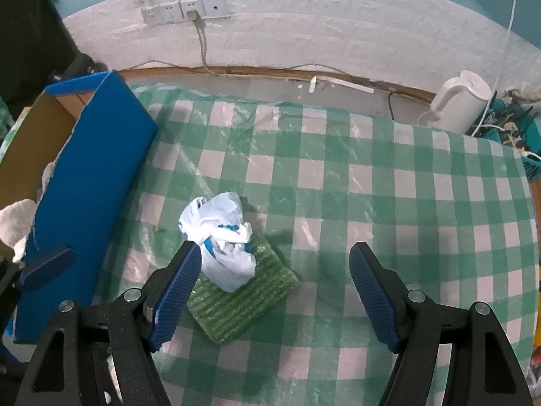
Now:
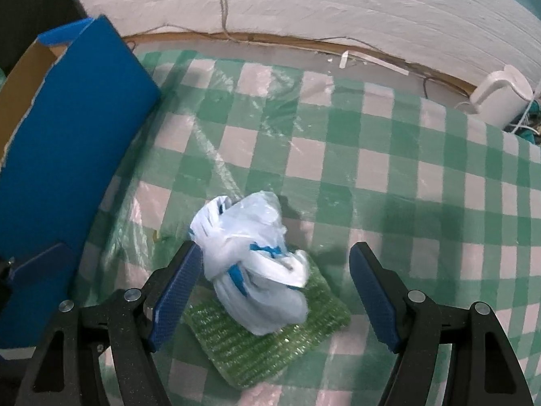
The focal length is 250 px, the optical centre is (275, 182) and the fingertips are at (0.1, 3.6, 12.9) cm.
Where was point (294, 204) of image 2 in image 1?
[252, 201]
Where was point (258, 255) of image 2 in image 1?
[223, 230]
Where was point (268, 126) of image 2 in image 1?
[232, 148]
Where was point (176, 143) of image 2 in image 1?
[168, 164]
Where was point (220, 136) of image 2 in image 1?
[198, 157]
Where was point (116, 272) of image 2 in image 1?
[126, 259]
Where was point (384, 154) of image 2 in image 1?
[320, 161]
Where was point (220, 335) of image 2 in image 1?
[202, 297]
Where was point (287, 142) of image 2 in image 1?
[246, 158]
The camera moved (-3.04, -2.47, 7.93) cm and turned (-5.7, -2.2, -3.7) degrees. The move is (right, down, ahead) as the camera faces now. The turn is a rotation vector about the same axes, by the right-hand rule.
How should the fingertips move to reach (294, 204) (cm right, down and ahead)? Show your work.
Same point in image 1: (252, 201)
Lens distortion: small
Corrected for the turn = (252, 201) rotated by (5.7, 2.2, 3.7) degrees = (261, 175)
Parallax in x = 261 − 294 = -33 px
Pixels from centre = 261 − 275 = -14 px
Depth = (focal length × move right − pixels from centre × move ahead) ÷ parallax = (250 × (-3.04) − (-14) × 7.93) ÷ (-33) = (-760 − (-111.02)) ÷ (-33) = -648.98 ÷ (-33) = 19.7 cm
Right of the camera = (x − centre x) × depth ÷ focal length = (294 − 275) × 19.7 ÷ 250 = 1.5 cm
Down from the camera = (y − centre y) × depth ÷ focal length = (204 − 182) × 19.7 ÷ 250 = 1.7 cm
Offset = (right, down, depth) − fingertips = (1.5, 1.7, 19.7) − (0.1, 3.6, 12.9) = (1.4, -1.9, 6.8) cm
Would the fingertips close on that exact spot? no
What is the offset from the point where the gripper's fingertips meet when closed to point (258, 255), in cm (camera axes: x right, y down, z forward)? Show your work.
Same point in image 1: (223, 230)
Lens distortion: small
Corrected for the turn = (223, 230) rotated by (5.7, 2.2, 3.7) degrees = (231, 201)
Parallax in y = 201 − 255 = -54 px
Pixels from centre = 201 − 182 = 19 px
Depth = (focal length × move down − pixels from centre × move ahead) ÷ parallax = (250 × (-2.47) − 19 × 7.93) ÷ (-54) = (-617.5 − 150.67) ÷ (-54) = -768.17 ÷ (-54) = 14.2 cm
Right of the camera ≈ -1.0 cm
Down from the camera ≈ 4.3 cm
Offset = (right, down, depth) − fingertips = (-1.0, 4.3, 14.2) − (0.1, 3.6, 12.9) = (-1.1, 0.7, 1.3) cm
Would the fingertips close on that exact spot? maybe
